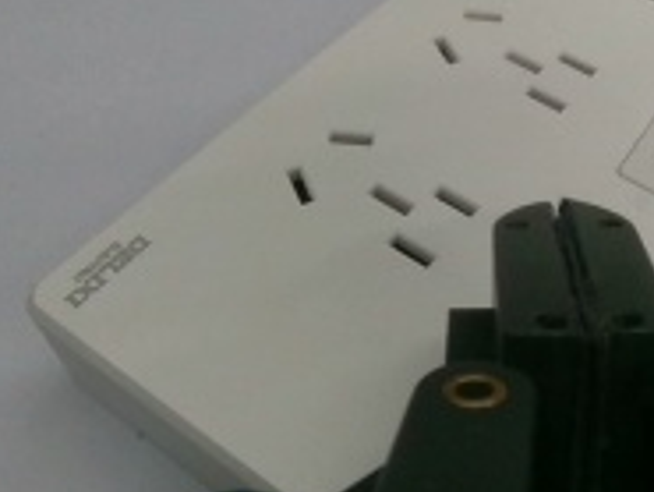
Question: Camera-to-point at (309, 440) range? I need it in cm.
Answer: It's 11.1cm away.

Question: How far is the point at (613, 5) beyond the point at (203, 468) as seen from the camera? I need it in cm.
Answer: 3.7cm behind.

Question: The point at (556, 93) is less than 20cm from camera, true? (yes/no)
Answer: Yes.

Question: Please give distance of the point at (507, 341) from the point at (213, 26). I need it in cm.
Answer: About 14.5cm apart.

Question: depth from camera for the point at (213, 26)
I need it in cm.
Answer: 19.9cm from the camera.

